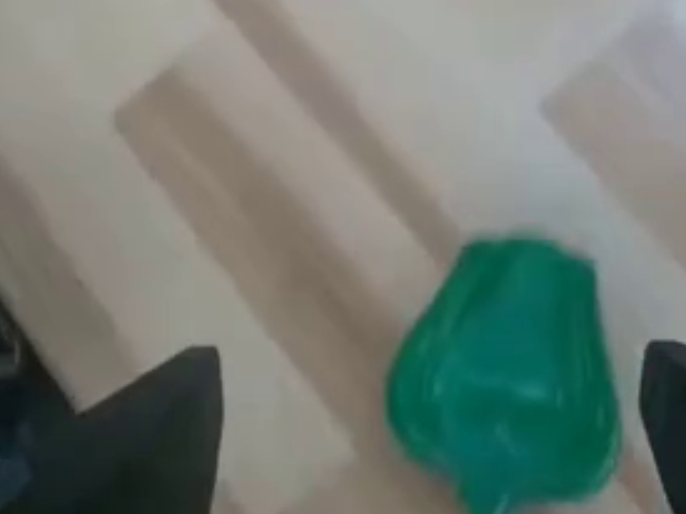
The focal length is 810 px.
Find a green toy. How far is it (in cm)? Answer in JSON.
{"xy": [505, 380], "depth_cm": 14.8}
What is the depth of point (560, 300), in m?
0.158
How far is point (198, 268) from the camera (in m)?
0.209
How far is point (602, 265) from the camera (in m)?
0.189
